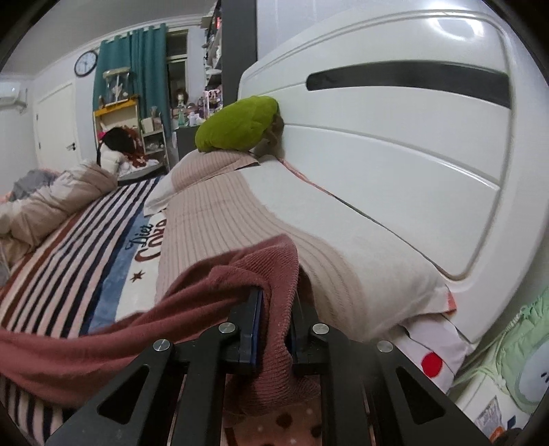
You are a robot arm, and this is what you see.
Question: Work out how much farther the surface at (135, 155) lies from the camera than the green cushion at (237, 125) does. Roughly is fine.
Answer: 106 cm.

Question: How far is the white headboard at (395, 154) from where the picture was taken? Roughly is fine.
Answer: Maybe 31 cm.

Question: Say the depth of the beige pillow at (220, 220). Roughly is fine.
Answer: 45 cm from the camera.

Question: What's farther from the viewpoint: the surface at (119, 282) or the surface at (365, 265)?
Answer: The surface at (119, 282), I'd say.

Question: Which one's nearer, the surface at (150, 302) or the surface at (154, 163)?
Answer: It looks like the surface at (150, 302) is nearer.

Question: Going by depth from the camera, is the surface at (420, 163) the nearer one relative to the surface at (371, 216)? (Y/N)
Answer: Y

